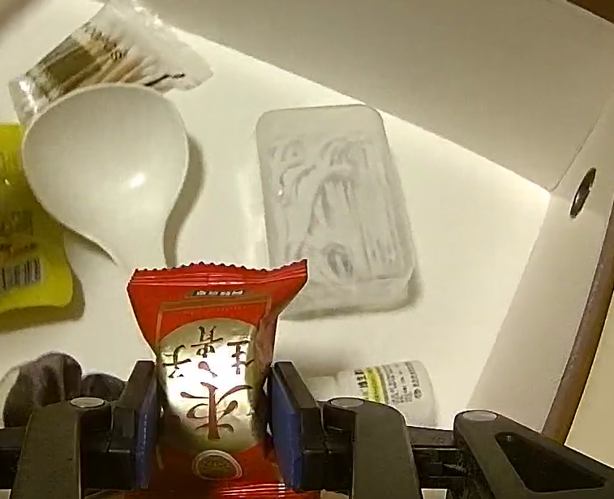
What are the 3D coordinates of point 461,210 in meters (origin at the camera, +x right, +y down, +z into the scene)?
(0.070, -0.017, 0.271)

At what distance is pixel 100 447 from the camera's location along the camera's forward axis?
0.088 meters

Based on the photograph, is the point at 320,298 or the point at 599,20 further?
the point at 320,298

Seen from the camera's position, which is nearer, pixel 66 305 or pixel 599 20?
pixel 599 20

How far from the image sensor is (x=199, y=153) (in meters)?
0.280

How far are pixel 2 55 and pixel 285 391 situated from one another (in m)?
0.294

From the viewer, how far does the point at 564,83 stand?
22.1cm

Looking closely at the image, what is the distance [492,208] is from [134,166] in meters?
0.162

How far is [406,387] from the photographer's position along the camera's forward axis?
0.667ft

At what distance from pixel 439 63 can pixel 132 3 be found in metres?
0.169

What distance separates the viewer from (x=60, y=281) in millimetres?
236

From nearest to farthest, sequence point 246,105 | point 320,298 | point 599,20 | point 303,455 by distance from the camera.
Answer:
point 303,455, point 599,20, point 320,298, point 246,105

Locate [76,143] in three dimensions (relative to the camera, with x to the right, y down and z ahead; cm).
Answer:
(-10.0, -4.7, 25.2)

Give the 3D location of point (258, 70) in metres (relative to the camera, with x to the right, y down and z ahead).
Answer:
(-0.023, -0.091, 0.304)

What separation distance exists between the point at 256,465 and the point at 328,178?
151mm

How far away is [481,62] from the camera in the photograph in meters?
0.237

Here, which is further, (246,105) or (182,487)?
(246,105)

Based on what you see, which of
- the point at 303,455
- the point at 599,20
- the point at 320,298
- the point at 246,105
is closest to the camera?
the point at 303,455

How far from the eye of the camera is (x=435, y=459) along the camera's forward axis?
8.8 centimetres

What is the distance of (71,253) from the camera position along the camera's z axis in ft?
0.830

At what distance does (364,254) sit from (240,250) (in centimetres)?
5.5

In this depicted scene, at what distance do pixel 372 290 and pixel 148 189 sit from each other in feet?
0.350

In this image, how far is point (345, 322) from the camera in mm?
246
